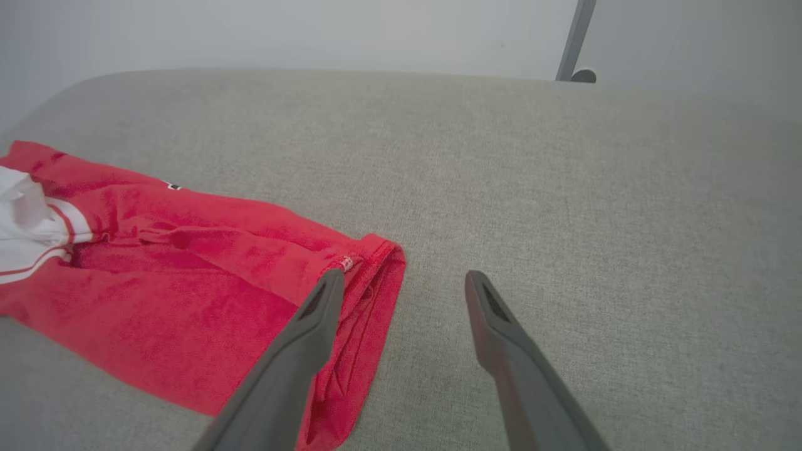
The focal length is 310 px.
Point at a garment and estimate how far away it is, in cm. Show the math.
Location: (160, 273)
Edges: (149, 392), (208, 195)
Size in the image = √((208 − 149)² + (392 − 195)²) = 206 px
Physical size ≈ 13.6 cm
Distance = focal length × physical size / size in the image = 310 × 13.6 / 206 = 20.5 cm
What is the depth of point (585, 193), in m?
0.241
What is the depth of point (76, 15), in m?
0.648
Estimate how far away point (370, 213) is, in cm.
24.0
